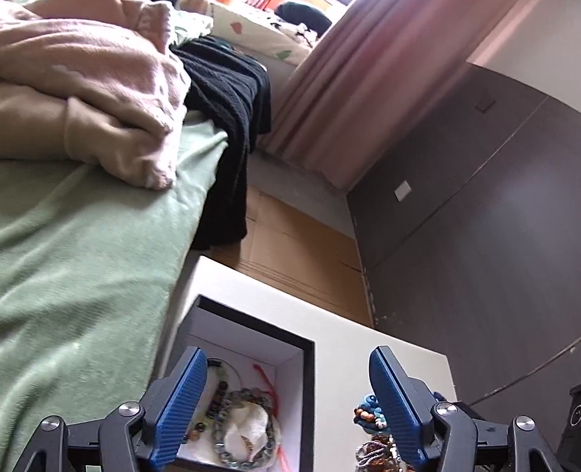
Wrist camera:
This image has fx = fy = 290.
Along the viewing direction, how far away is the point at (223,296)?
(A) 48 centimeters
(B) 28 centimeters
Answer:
B
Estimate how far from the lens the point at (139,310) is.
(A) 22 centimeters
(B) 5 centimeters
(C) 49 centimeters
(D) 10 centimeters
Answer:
A
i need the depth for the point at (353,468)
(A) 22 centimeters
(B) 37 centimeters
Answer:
A
